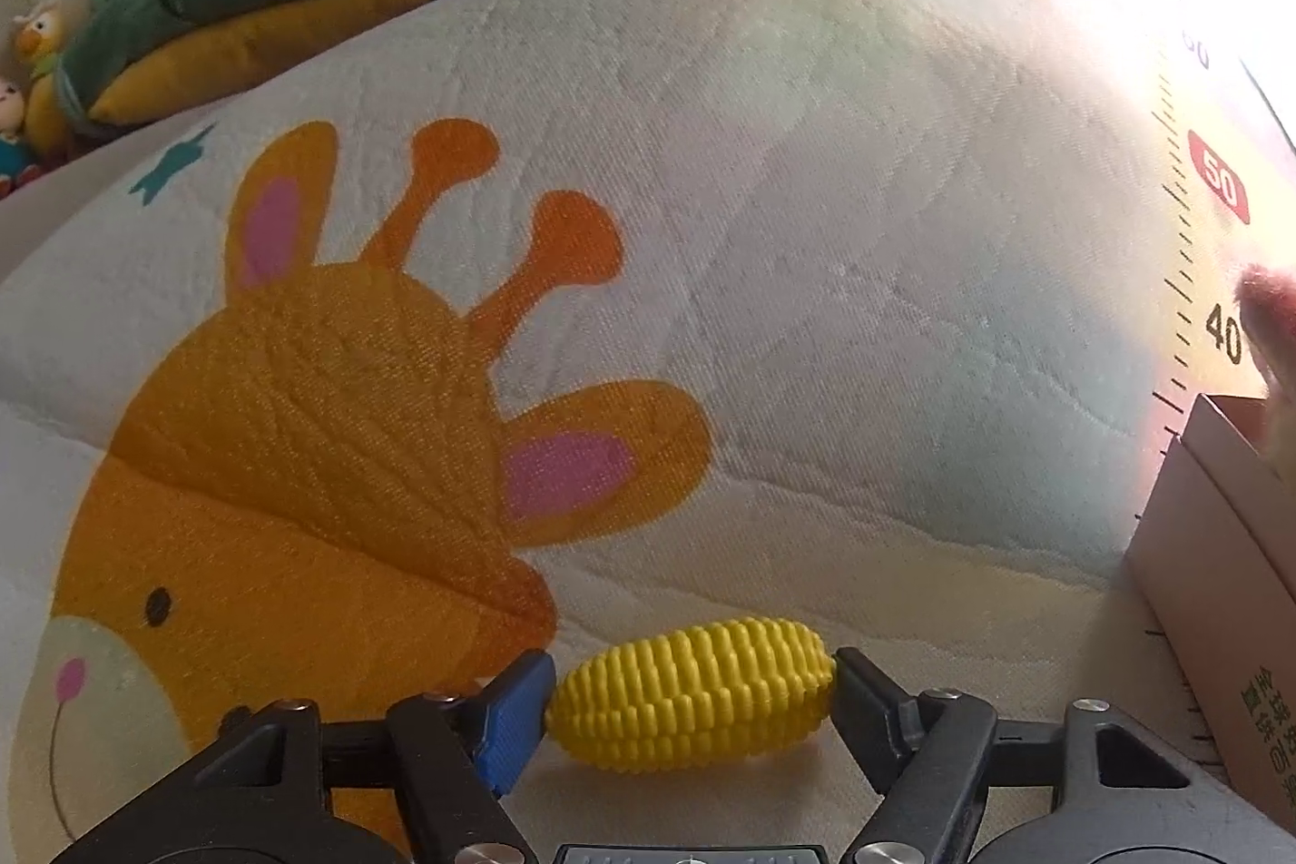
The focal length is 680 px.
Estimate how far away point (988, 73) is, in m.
0.20
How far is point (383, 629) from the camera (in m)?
0.18
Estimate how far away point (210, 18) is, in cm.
45.5
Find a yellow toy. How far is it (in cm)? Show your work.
Position in the image: (739, 687)
Endpoints: (676, 632), (703, 764)
Size in pixels = sqrt((703 - 676)**2 + (764 - 632)**2) = 135 px
Actual size ~ 2.8 cm
Distance from the camera = focal length * actual size / size in pixels = 680 * 2.8 / 135 = 14.1 cm
